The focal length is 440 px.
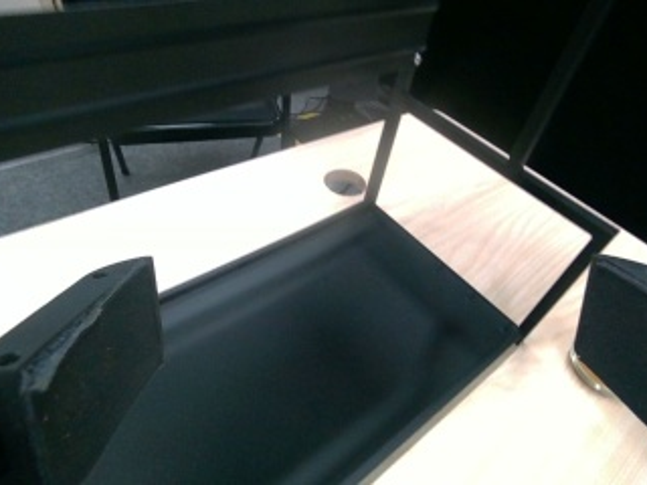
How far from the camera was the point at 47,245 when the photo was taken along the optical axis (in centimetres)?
33.5

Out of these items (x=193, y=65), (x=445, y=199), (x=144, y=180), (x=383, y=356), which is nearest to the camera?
(x=193, y=65)

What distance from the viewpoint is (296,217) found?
39.6cm

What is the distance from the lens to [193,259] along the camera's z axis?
0.34m

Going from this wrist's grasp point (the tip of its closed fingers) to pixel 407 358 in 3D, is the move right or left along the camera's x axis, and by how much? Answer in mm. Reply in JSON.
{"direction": "right", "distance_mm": 47}

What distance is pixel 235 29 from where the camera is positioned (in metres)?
0.20

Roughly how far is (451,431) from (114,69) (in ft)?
0.89

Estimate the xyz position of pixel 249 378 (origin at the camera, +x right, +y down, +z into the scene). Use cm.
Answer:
(-4.6, 8.5, 27.4)

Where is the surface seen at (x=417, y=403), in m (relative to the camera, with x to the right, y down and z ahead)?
(0.060, 0.102, 0.277)

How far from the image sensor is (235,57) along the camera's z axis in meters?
0.21

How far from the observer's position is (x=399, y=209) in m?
0.42

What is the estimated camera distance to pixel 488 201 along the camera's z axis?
0.46 metres

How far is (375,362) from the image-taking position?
0.29 m

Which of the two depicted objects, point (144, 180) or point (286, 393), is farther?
point (144, 180)

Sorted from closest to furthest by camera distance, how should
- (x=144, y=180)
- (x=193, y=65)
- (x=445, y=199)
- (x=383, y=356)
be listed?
(x=193, y=65) < (x=383, y=356) < (x=445, y=199) < (x=144, y=180)

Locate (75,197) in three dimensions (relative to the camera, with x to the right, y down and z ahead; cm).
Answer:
(-72.0, -13.2, 127.3)

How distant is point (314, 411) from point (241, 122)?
0.74 m

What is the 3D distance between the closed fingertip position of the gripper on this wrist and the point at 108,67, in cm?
14.5

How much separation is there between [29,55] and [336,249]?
0.25m

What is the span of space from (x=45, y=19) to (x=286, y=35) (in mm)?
108

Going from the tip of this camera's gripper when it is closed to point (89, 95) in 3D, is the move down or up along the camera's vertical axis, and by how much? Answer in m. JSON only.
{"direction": "up", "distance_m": 0.070}

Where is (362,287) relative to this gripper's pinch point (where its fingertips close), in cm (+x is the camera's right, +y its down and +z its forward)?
(2.0, 2.8, 22.7)

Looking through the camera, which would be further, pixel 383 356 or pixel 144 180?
pixel 144 180

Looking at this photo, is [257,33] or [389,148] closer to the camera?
[257,33]

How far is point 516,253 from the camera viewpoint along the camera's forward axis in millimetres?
401

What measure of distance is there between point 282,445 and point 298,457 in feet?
0.04

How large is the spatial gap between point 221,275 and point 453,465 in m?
0.20
